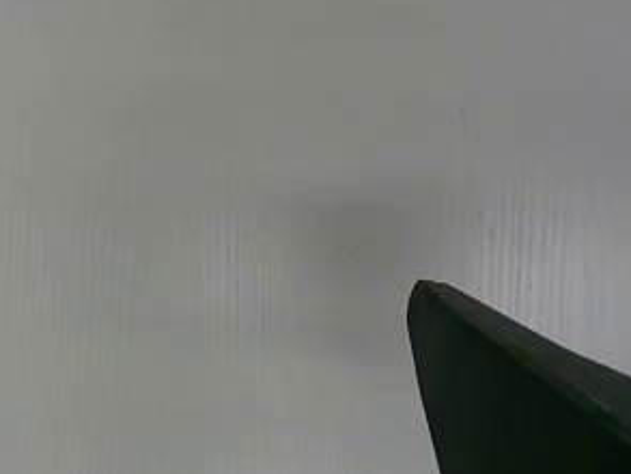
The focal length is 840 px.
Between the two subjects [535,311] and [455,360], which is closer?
[455,360]

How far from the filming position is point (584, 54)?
436 millimetres

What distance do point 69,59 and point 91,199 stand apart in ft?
0.26

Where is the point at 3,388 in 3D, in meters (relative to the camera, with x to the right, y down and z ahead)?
(-0.176, 0.086, 0.456)

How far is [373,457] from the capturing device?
0.44 m

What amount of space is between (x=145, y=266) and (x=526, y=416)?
361 mm

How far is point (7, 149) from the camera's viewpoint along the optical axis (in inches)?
17.98

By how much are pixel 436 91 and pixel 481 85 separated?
0.02 m

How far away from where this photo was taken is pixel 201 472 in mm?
448

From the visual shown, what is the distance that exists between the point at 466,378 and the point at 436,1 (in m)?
0.34

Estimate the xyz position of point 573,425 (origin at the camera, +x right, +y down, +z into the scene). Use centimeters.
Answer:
(2.7, 2.0, 9.6)

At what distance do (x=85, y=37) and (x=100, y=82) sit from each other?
2.8 cm

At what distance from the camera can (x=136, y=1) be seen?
451 mm

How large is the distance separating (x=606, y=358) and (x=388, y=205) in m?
0.13

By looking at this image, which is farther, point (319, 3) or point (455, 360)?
point (319, 3)

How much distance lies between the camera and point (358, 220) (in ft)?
1.45

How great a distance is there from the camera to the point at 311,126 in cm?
44.4

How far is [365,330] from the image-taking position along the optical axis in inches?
17.40

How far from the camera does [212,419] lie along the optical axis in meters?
0.45

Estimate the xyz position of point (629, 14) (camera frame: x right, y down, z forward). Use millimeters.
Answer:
(151, -109, 435)

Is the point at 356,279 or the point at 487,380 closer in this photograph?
the point at 487,380
